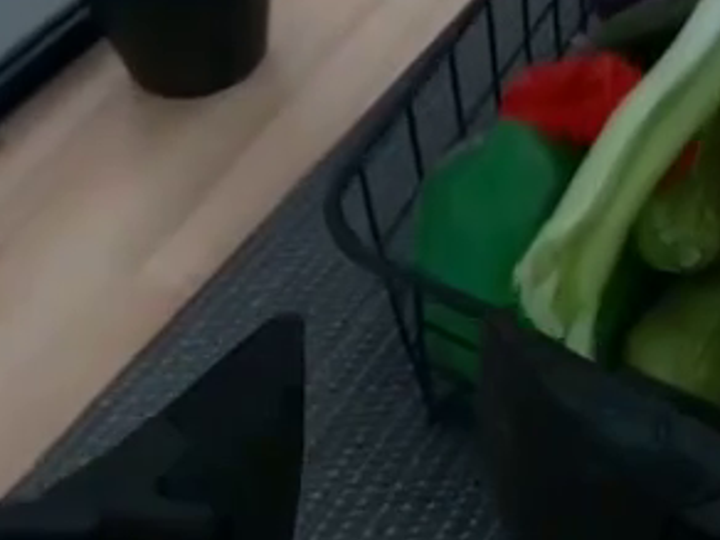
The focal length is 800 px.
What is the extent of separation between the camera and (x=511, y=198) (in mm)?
223

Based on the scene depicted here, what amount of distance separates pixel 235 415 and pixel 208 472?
0.035ft

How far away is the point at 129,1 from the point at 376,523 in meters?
0.254

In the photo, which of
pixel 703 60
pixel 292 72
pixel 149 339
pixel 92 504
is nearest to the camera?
pixel 92 504

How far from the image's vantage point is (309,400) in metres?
0.320

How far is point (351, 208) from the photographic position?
0.374 metres

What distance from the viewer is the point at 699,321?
0.721ft

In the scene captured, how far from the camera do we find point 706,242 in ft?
0.695

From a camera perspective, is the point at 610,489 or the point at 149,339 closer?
the point at 610,489

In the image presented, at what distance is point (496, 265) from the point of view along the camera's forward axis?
0.725 feet

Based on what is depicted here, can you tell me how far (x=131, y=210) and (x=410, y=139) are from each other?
0.139 m

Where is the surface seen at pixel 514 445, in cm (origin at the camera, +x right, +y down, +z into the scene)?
(1.7, 2.0, 9.2)

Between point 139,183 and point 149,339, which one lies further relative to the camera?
point 139,183

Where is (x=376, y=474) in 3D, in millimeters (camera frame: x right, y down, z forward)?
(6, 75, 302)

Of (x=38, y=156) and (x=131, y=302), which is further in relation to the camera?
(x=38, y=156)

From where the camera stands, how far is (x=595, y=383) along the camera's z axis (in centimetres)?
8.4

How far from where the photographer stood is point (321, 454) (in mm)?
307

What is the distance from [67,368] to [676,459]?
309 mm

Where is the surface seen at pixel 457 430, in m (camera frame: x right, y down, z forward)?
(0.037, 0.060, 0.310)

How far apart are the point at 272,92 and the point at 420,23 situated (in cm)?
9.8

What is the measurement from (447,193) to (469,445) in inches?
4.51

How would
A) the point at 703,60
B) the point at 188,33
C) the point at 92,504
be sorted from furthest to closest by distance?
1. the point at 188,33
2. the point at 703,60
3. the point at 92,504

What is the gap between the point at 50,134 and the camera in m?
0.416
